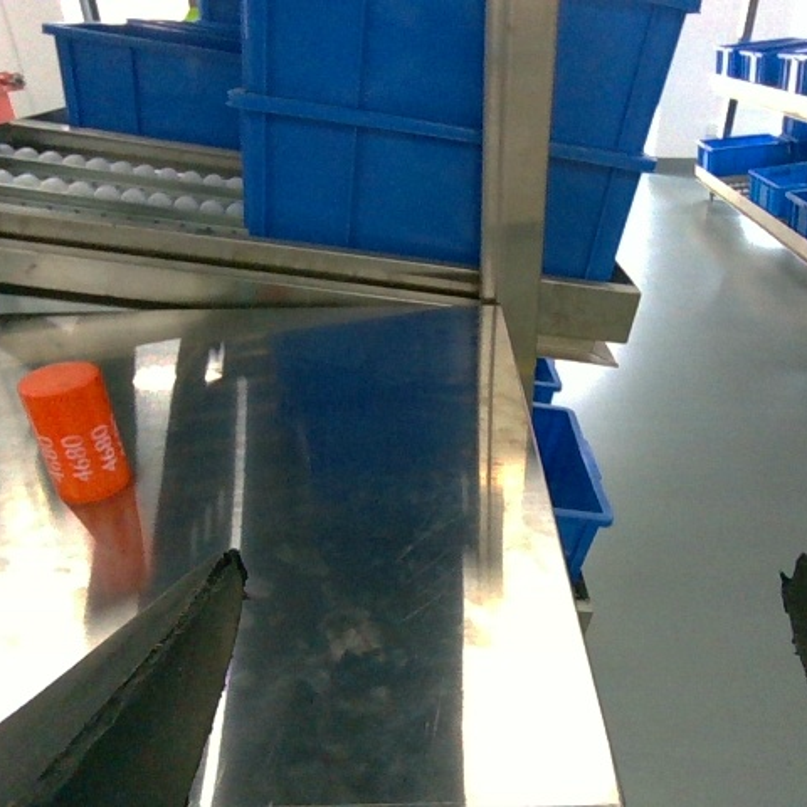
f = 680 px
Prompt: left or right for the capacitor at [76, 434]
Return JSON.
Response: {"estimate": "left"}

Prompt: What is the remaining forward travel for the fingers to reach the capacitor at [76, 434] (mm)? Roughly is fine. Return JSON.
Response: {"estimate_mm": 276}

